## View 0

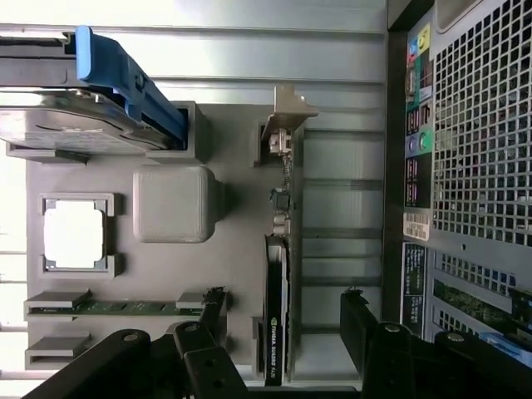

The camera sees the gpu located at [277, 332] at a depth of 18.7 cm.
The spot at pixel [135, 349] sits 9.0 cm from the camera.
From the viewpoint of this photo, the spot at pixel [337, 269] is 26.7 cm away.
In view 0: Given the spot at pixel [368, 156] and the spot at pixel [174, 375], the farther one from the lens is the spot at pixel [368, 156].
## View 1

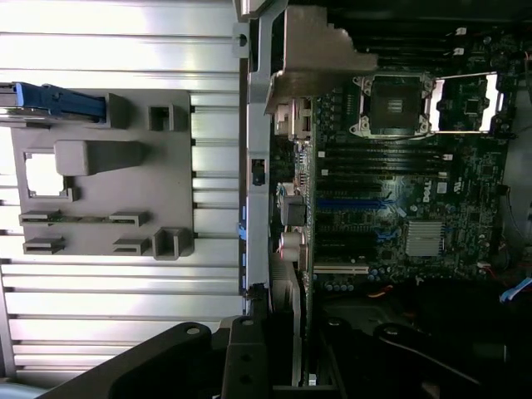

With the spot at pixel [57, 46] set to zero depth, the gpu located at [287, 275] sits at -23.9 cm.
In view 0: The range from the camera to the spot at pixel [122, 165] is 25.5 cm.
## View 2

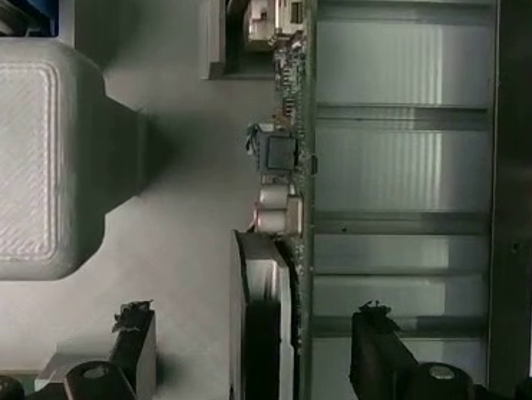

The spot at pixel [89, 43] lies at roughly 17.2 cm from the camera.
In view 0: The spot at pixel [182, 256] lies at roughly 25.9 cm from the camera.
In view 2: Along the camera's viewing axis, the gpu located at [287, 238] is 13.7 cm out.
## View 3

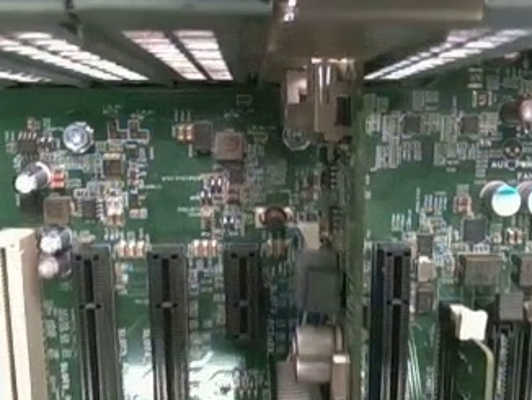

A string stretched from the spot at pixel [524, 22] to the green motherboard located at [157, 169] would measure 11.8 cm.
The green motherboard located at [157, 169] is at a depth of 17.5 cm.
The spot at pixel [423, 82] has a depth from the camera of 17.1 cm.
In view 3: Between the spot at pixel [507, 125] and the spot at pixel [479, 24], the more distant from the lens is the spot at pixel [507, 125].
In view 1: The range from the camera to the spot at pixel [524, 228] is 41.9 cm.
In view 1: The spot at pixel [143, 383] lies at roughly 8.3 cm from the camera.
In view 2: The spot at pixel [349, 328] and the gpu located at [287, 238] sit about 9.7 cm from each other.
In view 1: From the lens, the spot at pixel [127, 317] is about 44.6 cm away.
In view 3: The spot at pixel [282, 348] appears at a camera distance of 18.1 cm.
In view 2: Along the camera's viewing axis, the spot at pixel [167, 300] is 20.8 cm out.
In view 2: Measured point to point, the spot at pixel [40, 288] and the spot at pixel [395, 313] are 13.2 cm apart.
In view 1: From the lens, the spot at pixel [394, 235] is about 40.4 cm away.
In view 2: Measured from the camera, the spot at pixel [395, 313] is 22.2 cm away.
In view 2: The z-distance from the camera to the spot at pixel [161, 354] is 20.9 cm.
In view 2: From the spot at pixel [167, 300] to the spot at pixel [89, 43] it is 9.5 cm.
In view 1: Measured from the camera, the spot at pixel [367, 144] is 38.6 cm away.
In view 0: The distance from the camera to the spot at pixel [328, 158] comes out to 26.4 cm.
